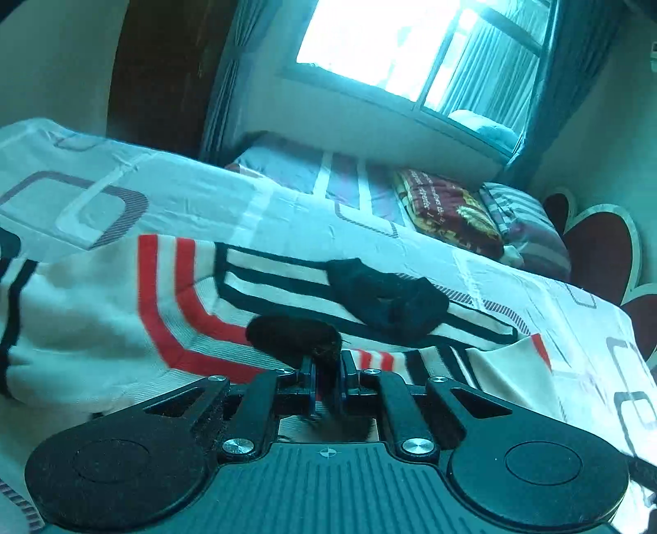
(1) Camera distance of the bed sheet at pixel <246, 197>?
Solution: The bed sheet at pixel <246, 197> is at a depth of 42 centimetres.
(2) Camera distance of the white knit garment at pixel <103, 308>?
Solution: The white knit garment at pixel <103, 308> is at a depth of 19 centimetres.
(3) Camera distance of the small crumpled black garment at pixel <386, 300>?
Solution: The small crumpled black garment at pixel <386, 300> is at a depth of 34 centimetres.
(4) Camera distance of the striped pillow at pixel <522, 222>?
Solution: The striped pillow at pixel <522, 222> is at a depth of 134 centimetres.
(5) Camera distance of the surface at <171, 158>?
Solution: The surface at <171, 158> is at a depth of 43 centimetres.
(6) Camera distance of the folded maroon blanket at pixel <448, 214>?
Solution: The folded maroon blanket at pixel <448, 214> is at a depth of 126 centimetres.
